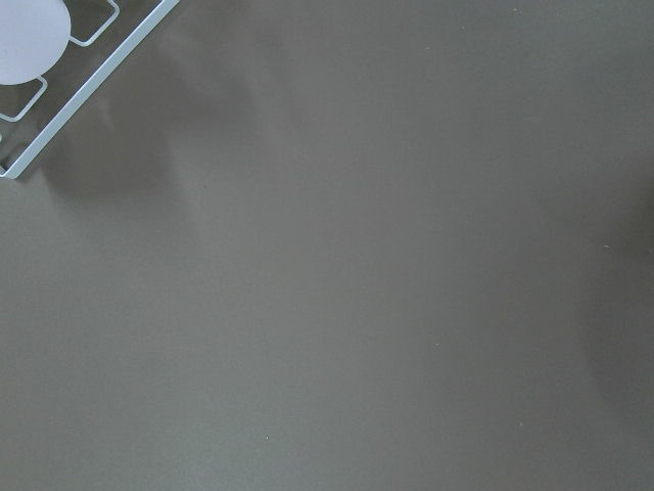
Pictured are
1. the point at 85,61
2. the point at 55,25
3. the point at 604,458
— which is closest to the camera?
the point at 55,25

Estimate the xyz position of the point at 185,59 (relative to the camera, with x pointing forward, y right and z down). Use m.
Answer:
(0.408, -0.122, -0.161)

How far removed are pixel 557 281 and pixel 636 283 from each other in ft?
0.198

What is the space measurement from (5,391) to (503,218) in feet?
1.520

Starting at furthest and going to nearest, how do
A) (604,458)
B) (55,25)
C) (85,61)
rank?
(85,61) → (604,458) → (55,25)

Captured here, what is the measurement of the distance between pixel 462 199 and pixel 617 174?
0.122 m

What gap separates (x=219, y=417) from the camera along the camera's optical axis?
1.344ft

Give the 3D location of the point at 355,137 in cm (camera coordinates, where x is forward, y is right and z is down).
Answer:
(39.5, 2.3, -9.2)

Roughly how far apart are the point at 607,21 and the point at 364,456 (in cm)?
40.4

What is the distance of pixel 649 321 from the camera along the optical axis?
375 millimetres

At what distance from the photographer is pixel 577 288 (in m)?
0.380

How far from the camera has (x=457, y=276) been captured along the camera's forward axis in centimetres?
38.8

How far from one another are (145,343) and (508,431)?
1.033 ft

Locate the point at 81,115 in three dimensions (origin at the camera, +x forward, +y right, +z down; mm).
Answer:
(418, -217, -117)

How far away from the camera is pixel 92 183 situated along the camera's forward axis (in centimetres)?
41.8

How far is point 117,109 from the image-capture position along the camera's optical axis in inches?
16.31

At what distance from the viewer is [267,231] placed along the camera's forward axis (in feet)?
1.323

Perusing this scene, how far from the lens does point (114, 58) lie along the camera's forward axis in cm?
40.8

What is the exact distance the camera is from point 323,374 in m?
0.400

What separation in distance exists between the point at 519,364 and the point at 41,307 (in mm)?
416

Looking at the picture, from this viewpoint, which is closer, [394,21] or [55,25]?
[55,25]

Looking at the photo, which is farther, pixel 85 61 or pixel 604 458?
pixel 85 61

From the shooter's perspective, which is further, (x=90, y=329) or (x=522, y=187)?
(x=90, y=329)
